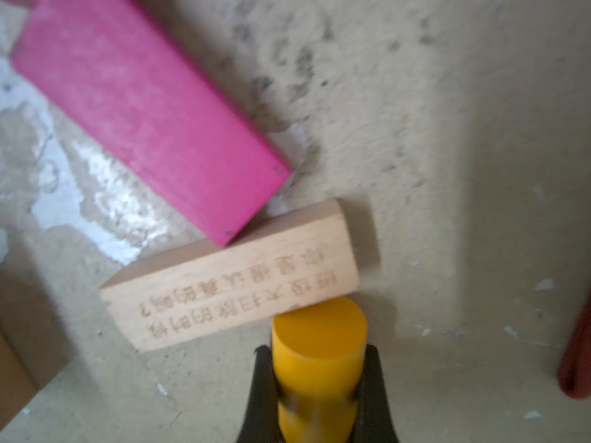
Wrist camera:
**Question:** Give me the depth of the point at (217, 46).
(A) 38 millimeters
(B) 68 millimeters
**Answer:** B

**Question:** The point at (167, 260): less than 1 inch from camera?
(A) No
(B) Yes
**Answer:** A

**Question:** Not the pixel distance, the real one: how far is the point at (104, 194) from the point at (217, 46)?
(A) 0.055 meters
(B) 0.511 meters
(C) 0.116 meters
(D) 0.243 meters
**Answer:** A

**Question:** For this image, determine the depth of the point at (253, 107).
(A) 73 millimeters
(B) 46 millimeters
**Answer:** A

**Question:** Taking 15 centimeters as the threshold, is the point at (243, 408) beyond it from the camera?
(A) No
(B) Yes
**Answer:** A

